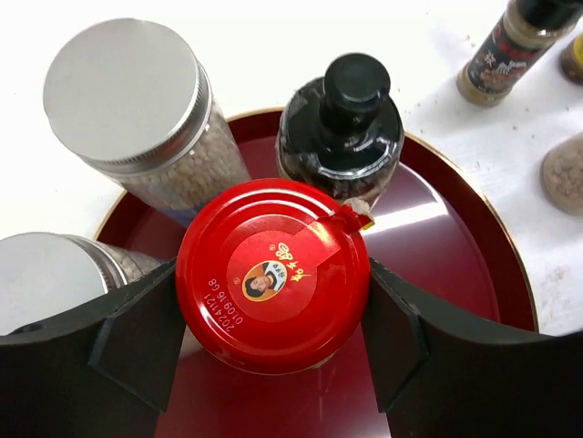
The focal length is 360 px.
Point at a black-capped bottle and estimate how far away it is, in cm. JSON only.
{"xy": [341, 136], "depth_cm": 14.8}
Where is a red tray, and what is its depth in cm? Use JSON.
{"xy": [438, 234], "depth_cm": 25.7}
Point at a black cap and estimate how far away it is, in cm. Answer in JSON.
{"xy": [543, 14], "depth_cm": 19.7}
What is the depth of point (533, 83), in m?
0.28
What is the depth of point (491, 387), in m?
0.05
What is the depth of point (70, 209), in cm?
27.7
